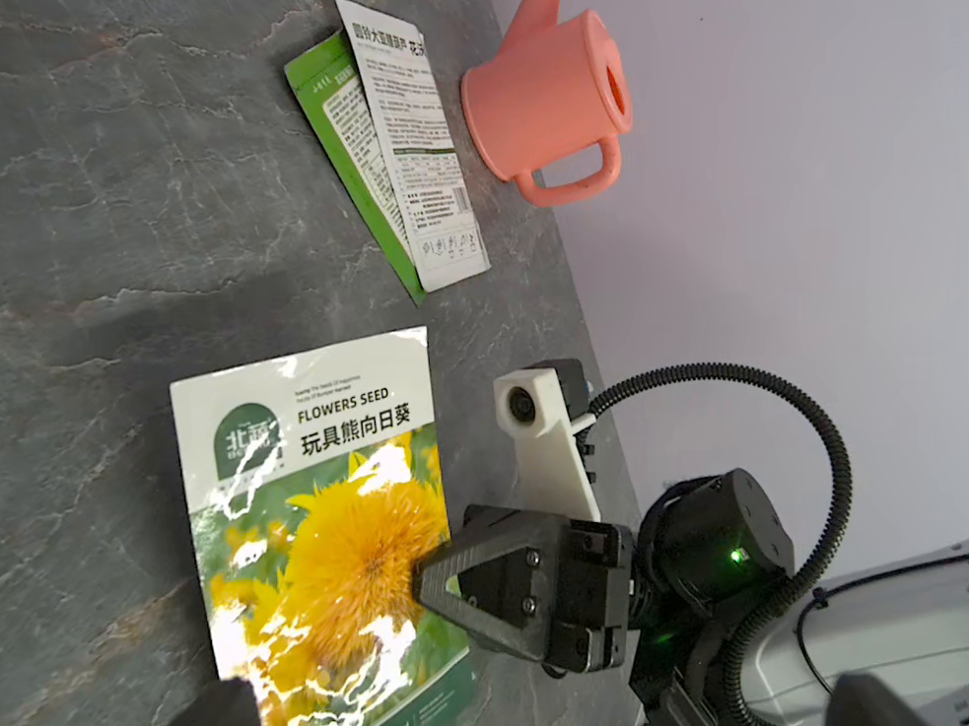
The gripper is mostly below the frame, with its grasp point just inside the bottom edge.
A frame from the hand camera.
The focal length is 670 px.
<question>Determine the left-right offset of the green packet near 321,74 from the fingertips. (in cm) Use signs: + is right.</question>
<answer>-11.9</answer>
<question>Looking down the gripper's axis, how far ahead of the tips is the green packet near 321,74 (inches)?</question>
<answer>13.4</answer>
